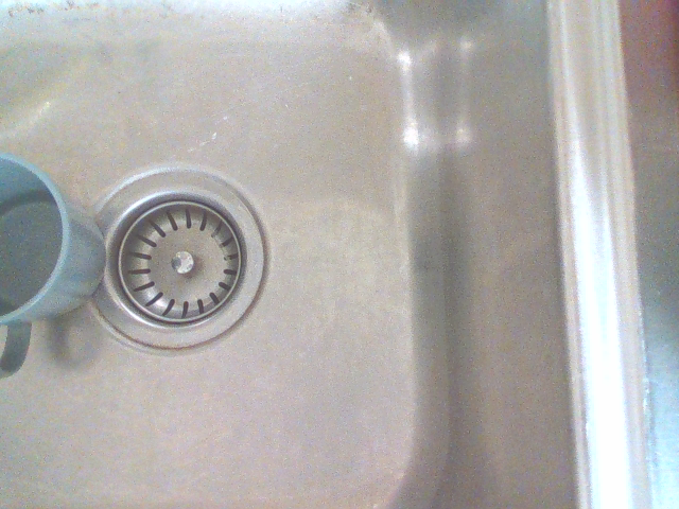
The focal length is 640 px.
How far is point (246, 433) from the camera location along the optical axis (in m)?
0.38

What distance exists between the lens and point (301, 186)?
1.308 feet

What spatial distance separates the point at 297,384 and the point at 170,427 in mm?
78

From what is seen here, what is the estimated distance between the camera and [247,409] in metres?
0.38

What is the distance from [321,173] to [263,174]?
3.6 cm

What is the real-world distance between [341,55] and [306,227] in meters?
0.11

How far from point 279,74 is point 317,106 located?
1.23 inches

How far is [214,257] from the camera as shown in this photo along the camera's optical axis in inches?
15.39

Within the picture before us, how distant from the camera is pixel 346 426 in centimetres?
38.2

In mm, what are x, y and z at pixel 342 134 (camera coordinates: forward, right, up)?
(402, 1, 72)

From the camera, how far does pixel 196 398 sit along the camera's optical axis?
38.0 cm

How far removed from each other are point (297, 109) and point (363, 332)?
0.14 m

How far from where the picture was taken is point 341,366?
386mm

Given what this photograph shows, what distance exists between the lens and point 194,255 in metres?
0.39

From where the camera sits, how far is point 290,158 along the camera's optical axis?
0.40 meters

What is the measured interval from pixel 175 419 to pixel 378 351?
125 mm

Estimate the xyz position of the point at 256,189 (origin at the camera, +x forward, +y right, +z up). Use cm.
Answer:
(39.7, -5.2, 3.7)

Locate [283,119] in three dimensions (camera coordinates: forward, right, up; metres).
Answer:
(0.402, -0.036, 0.081)
